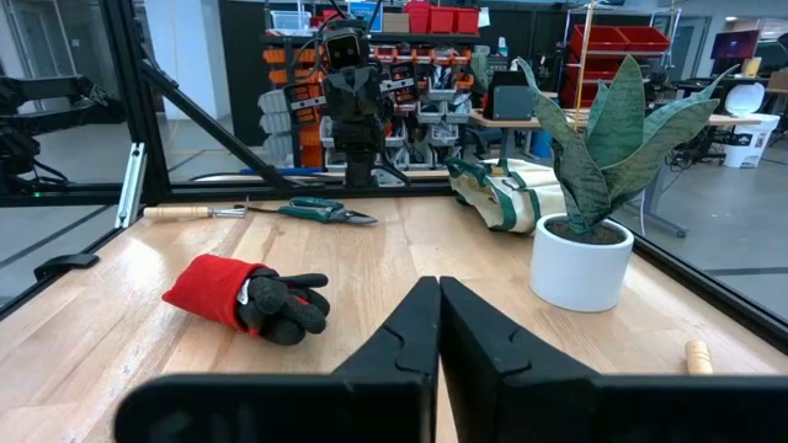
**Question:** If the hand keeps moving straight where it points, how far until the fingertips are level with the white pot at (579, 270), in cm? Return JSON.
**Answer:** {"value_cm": 25.7}

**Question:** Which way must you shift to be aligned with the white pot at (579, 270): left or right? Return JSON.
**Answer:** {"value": "right"}

